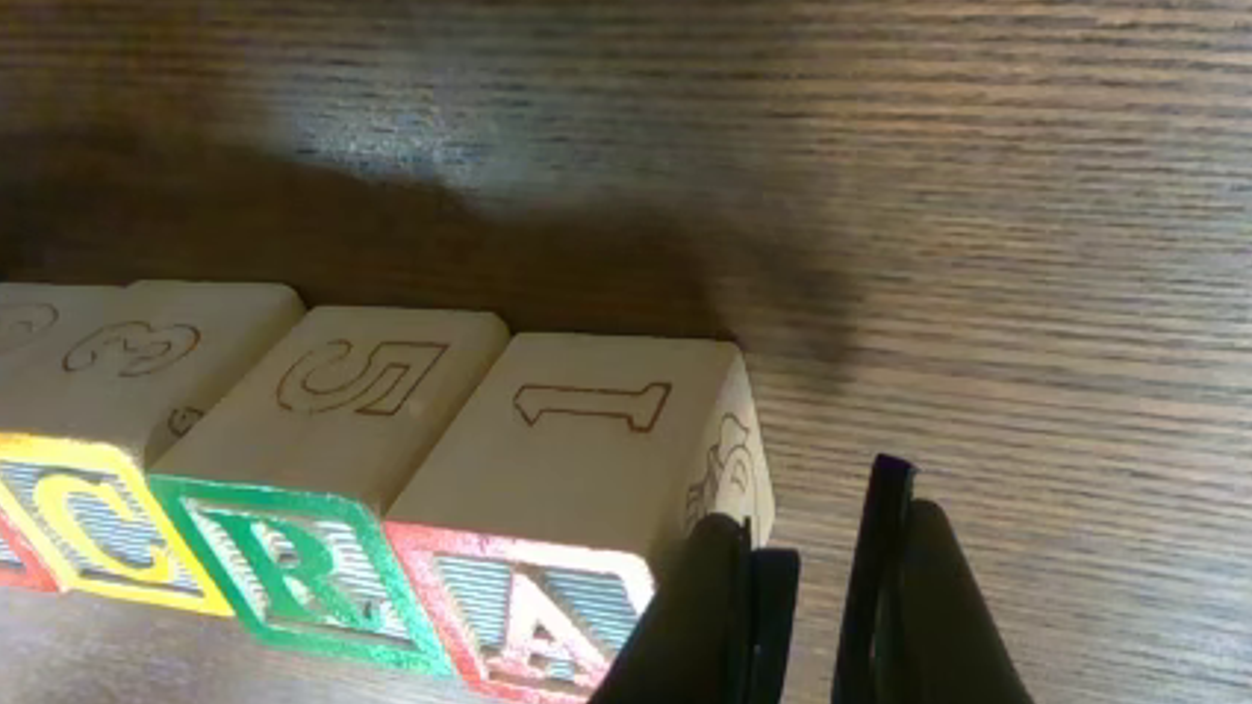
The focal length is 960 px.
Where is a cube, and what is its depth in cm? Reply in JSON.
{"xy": [596, 452], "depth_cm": 9.8}
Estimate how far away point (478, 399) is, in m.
0.107
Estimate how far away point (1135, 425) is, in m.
0.103
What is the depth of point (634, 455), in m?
0.097
